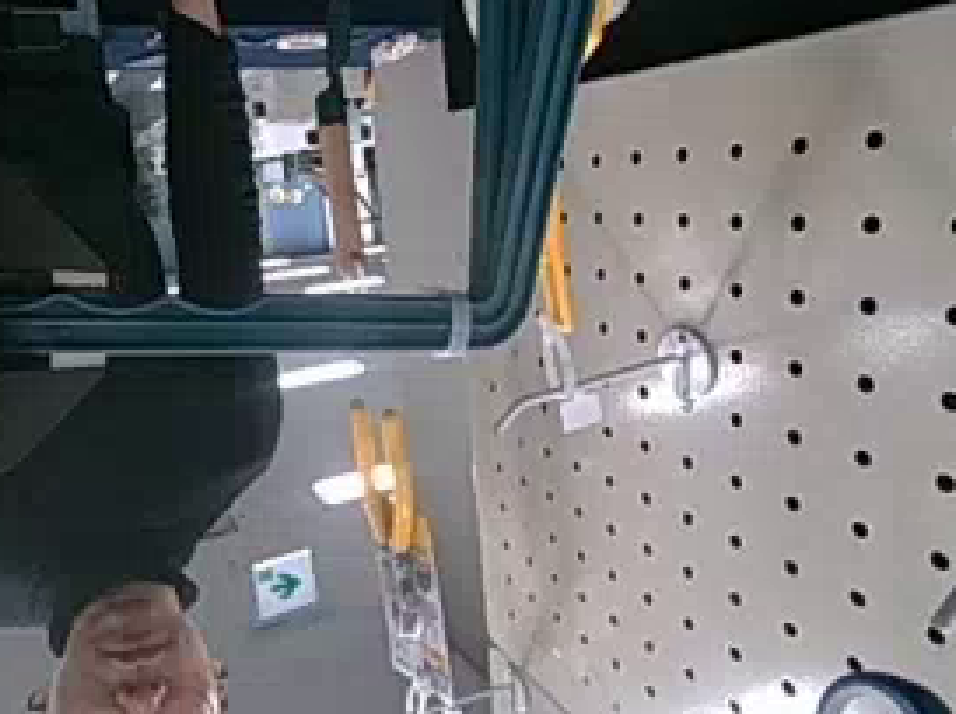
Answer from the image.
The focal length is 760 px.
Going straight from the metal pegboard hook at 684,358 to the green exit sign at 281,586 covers 321 centimetres.
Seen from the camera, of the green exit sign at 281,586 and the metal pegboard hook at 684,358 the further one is the green exit sign.
